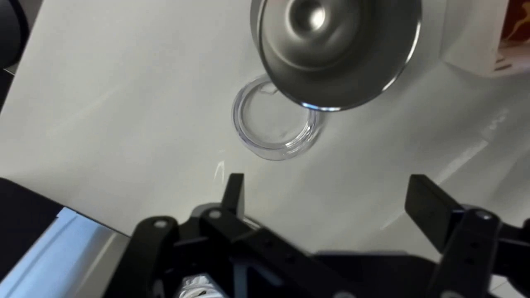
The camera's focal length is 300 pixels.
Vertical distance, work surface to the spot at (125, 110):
0.0 centimeters
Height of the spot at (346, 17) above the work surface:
2.6 centimeters
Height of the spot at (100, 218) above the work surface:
0.0 centimeters
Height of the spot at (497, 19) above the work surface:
6.3 centimeters
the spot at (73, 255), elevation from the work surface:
1.9 centimeters
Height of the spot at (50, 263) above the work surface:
3.0 centimeters
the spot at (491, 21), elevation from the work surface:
5.9 centimeters
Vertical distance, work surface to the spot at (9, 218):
1.7 centimeters
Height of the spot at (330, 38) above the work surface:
2.5 centimeters
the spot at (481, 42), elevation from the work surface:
5.3 centimeters
